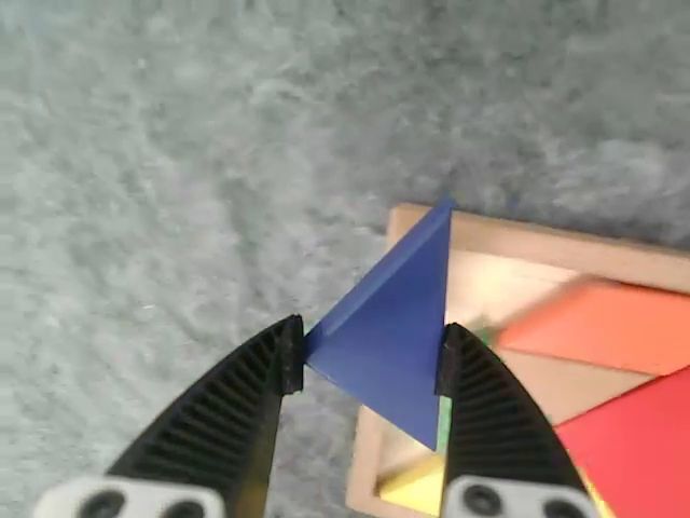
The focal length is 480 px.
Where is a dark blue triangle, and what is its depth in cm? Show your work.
Position in the image: (394, 324)
Edge pixels: (317, 324), (444, 325)
Size in the image = sqrt((444 - 317)^2 + (325 - 324)^2) = 127 px
Real size ≈ 3.3 cm
Depth = focal length * real size / size in the image = 480 * 3.3 / 127 = 12.5 cm
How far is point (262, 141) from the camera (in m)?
0.165
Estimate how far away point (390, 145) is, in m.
0.155
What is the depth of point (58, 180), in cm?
18.8
